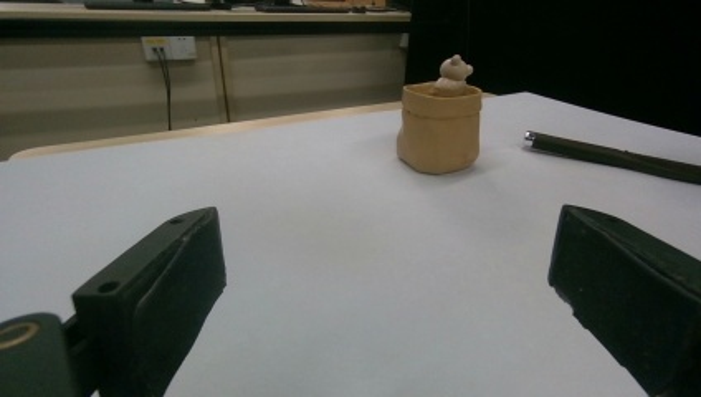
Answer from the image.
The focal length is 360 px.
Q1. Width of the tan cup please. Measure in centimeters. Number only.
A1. 7.5

